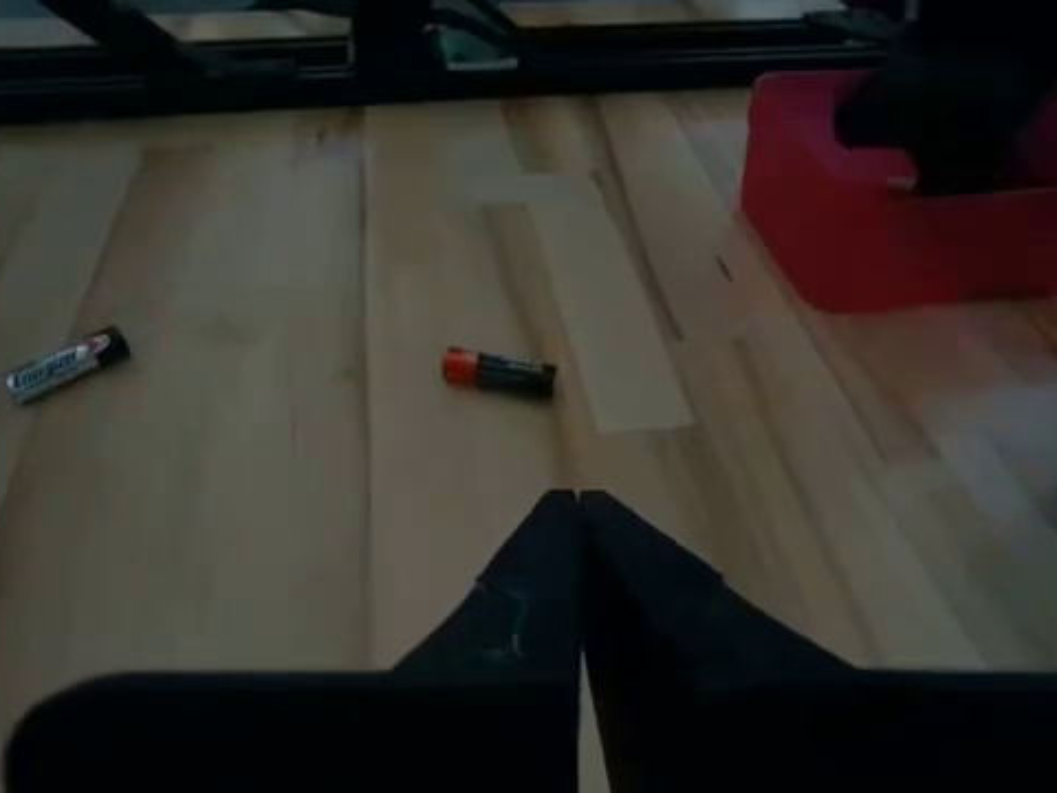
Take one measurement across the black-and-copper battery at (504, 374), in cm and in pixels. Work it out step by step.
Actual size ≈ 4.8 cm
Edge pixels: (442, 363), (553, 383)
Apparent size = √((553 - 442)² + (383 - 363)²) = 113 px
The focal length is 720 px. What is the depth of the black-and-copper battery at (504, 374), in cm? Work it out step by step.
Distance = focal length · actual size / apparent size = 720 · 4.8 / 113 = 30.6 cm
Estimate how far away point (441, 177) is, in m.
0.427
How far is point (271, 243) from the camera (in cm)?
37.9
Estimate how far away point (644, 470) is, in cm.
28.2
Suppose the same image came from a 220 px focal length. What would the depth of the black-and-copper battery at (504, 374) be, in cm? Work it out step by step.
Distance = focal length · actual size / apparent size = 220 · 4.8 / 113 = 9.3 cm
